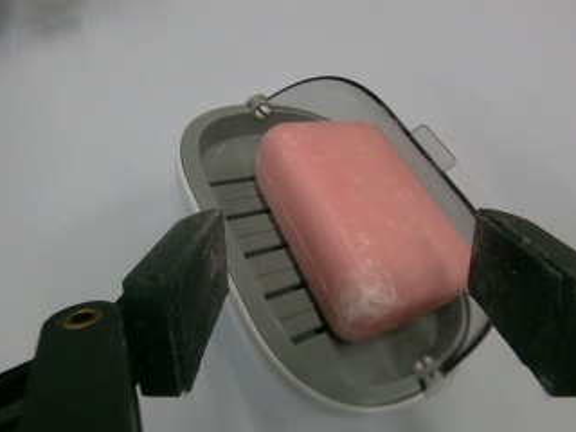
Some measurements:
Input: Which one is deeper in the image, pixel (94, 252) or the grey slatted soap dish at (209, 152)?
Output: pixel (94, 252)
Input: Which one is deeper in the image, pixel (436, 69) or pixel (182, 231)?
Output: pixel (436, 69)
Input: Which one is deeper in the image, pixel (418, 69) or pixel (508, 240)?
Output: pixel (418, 69)
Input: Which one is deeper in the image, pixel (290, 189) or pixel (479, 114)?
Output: pixel (479, 114)
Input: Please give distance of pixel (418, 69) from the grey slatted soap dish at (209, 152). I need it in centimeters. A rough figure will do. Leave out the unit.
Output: 15
